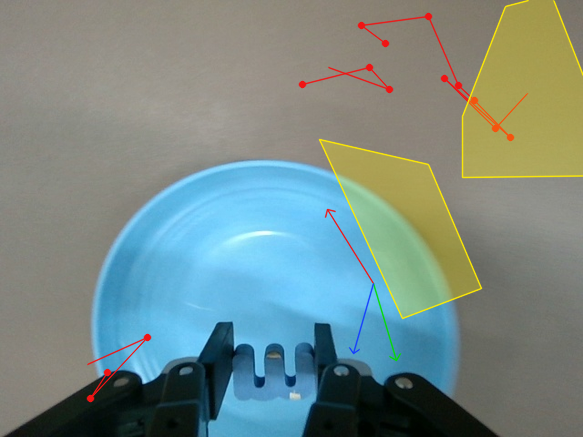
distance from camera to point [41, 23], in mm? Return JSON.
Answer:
{"value_mm": 210}
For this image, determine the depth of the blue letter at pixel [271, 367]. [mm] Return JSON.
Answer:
{"value_mm": 138}
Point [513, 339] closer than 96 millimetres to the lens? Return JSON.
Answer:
{"value": false}
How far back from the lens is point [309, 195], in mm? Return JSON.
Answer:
{"value_mm": 192}
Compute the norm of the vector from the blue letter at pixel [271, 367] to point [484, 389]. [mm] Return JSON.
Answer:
{"value_mm": 145}
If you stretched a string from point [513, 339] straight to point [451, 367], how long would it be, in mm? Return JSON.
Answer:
{"value_mm": 47}
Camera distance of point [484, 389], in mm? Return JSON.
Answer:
{"value_mm": 206}
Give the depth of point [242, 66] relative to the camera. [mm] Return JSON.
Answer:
{"value_mm": 202}
